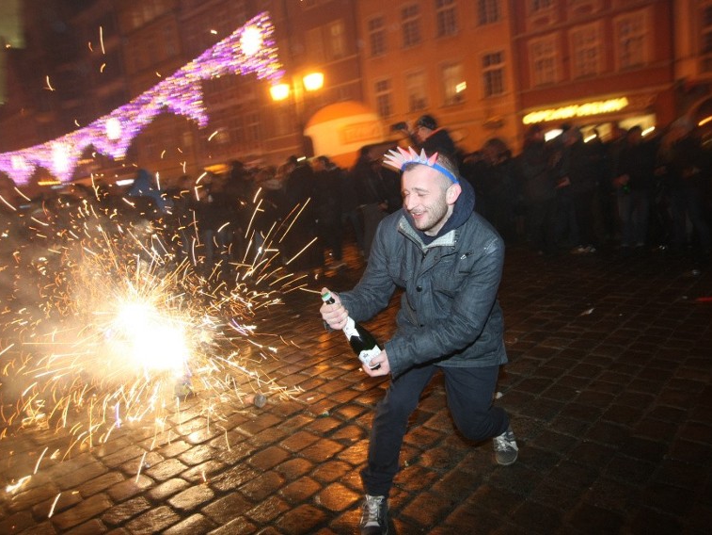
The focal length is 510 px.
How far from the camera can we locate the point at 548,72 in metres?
23.4

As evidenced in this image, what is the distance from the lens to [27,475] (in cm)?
397

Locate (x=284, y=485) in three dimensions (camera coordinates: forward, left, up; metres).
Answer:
(3.37, 0.46, -1.42)

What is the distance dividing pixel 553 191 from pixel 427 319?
22.6 feet

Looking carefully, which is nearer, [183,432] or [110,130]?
[183,432]

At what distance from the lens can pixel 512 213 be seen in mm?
10108

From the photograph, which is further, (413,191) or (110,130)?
(110,130)

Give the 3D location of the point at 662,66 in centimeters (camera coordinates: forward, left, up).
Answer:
(2019, -1226, 803)

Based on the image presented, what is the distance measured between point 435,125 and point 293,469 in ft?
15.2

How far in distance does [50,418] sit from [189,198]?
6.70 metres

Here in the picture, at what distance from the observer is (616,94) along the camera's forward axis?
70.4 feet

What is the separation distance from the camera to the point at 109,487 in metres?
3.64

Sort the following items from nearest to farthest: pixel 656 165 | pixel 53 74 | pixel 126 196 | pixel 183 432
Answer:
pixel 183 432 < pixel 656 165 < pixel 126 196 < pixel 53 74

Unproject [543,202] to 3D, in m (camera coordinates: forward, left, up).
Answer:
(8.82, -3.25, 1.13)

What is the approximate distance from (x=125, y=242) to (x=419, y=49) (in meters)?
22.1

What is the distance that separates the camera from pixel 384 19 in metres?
28.2

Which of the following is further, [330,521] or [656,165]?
[656,165]

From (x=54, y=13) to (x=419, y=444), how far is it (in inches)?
2863

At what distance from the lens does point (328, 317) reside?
8.78 ft

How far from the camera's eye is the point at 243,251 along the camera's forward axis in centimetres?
1145

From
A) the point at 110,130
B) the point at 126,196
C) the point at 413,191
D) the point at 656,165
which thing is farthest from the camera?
the point at 110,130

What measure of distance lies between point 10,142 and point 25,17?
59.7ft

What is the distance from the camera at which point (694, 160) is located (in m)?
7.53
